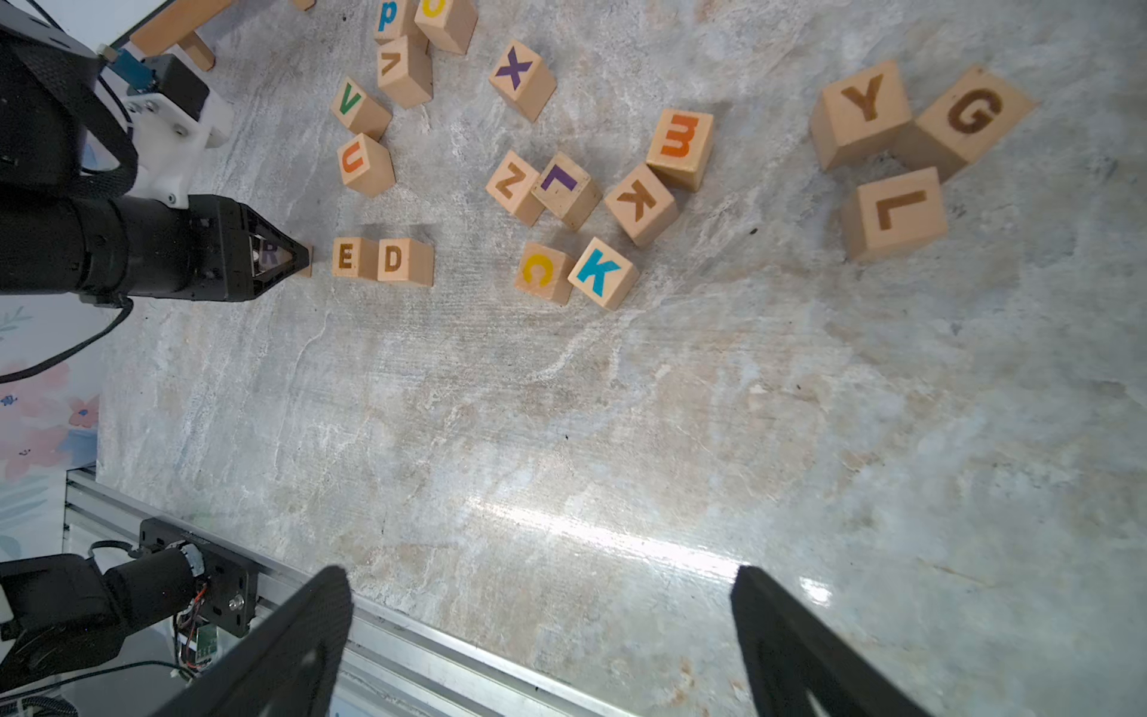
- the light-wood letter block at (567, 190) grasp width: 39 mm
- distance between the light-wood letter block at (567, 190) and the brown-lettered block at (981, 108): 193 mm
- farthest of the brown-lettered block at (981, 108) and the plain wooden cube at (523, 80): the plain wooden cube
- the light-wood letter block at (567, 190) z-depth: 249 mm
